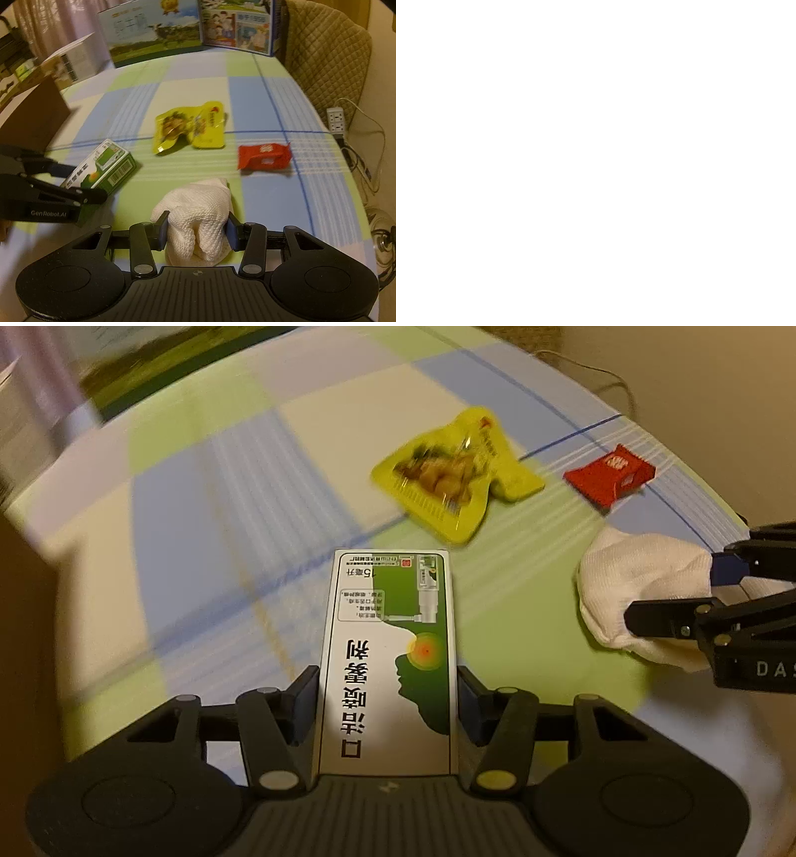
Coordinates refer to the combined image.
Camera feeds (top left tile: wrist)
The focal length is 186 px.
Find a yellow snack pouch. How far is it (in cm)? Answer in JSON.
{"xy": [190, 128], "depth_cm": 24.9}
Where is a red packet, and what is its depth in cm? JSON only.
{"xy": [264, 157], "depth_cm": 19.7}
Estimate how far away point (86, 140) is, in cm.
28.6
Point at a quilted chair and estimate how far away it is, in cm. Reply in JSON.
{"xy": [327, 57], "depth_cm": 43.7}
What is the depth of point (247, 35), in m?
0.40
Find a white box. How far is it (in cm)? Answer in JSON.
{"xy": [74, 62], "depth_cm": 40.3}
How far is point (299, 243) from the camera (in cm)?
7.5
